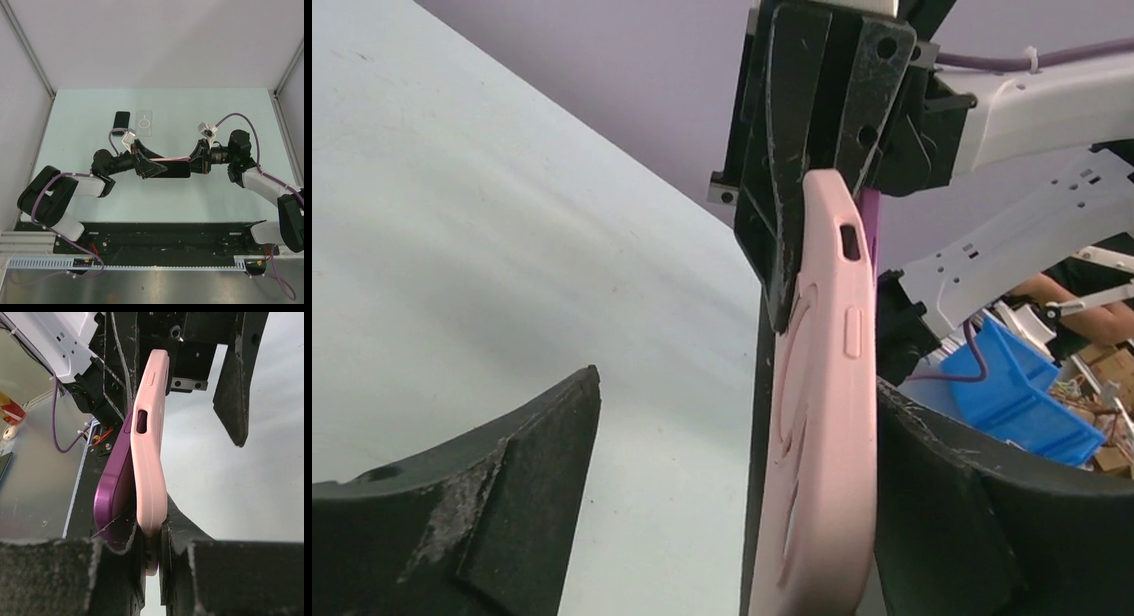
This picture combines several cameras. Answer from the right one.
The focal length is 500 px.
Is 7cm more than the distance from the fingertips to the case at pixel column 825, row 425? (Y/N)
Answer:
Y
